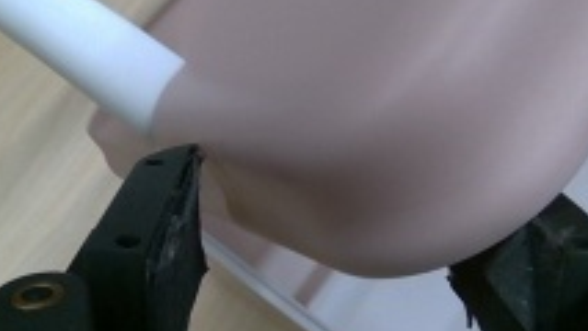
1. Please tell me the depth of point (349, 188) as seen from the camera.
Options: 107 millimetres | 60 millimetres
107 millimetres
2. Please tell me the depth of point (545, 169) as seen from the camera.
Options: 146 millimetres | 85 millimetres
85 millimetres
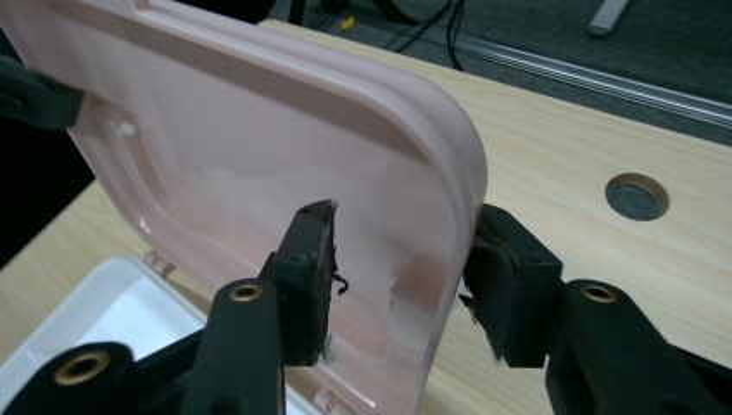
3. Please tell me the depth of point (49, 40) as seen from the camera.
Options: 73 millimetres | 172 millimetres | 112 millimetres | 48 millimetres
172 millimetres
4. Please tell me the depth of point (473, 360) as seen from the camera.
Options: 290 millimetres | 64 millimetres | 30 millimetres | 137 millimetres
290 millimetres
